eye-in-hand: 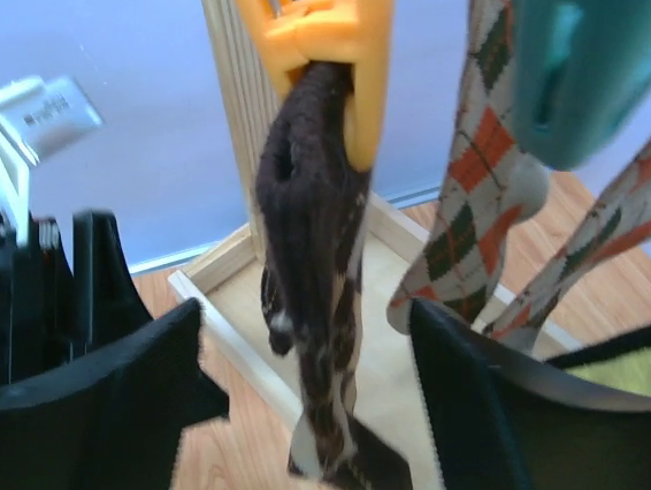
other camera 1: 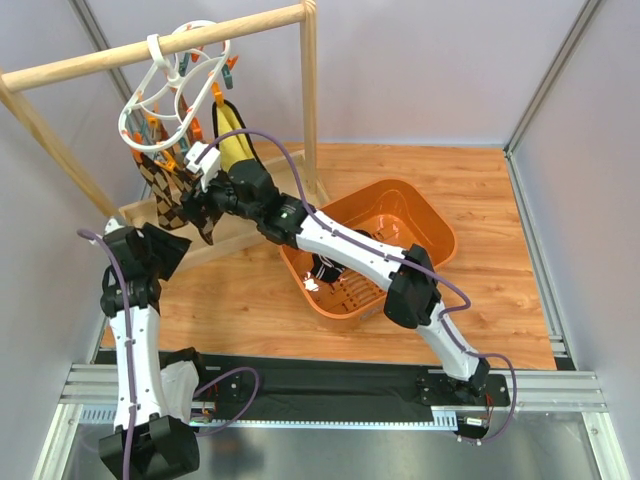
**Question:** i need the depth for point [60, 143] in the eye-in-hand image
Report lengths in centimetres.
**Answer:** 18.3cm

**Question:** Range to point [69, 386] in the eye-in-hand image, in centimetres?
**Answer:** 7.5cm

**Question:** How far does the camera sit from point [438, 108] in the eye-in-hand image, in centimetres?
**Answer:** 55.8cm

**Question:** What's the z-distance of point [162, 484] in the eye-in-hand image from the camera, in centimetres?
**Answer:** 10.9cm

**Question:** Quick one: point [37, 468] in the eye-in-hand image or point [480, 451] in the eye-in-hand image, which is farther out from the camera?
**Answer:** Point [480, 451] in the eye-in-hand image

